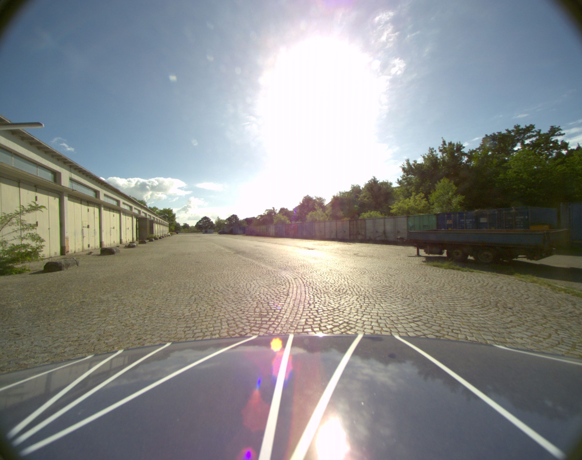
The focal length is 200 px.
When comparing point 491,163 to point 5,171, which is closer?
point 5,171

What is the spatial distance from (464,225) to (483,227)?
42.2 inches

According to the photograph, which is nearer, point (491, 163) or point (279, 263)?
point (279, 263)

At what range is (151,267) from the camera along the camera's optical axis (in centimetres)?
901

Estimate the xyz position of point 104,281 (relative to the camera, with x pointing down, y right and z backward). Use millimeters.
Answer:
(1558, -5917, -6444)

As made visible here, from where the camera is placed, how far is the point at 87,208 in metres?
15.2

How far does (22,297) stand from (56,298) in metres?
0.88

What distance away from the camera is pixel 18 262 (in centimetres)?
693

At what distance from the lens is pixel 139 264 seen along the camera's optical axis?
9776 millimetres

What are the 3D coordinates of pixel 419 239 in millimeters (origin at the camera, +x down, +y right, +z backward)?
(349, 6395, -10243)

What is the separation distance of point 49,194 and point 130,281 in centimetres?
955

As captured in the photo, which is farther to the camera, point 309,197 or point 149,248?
point 309,197

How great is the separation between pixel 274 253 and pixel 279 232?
1124 inches

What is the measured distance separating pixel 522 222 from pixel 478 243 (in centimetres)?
776

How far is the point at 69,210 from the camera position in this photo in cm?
1277

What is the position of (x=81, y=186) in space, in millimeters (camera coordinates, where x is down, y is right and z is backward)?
(-3248, -15006, -14551)

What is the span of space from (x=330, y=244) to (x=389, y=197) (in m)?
27.9

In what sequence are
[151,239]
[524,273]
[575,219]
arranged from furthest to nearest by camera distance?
1. [151,239]
2. [575,219]
3. [524,273]

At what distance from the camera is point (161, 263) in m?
10.2

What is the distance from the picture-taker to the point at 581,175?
25369mm

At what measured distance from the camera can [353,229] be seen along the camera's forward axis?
24417mm

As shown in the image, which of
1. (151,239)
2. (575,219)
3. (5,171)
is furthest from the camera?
(151,239)

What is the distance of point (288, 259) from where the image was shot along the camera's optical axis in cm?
1167
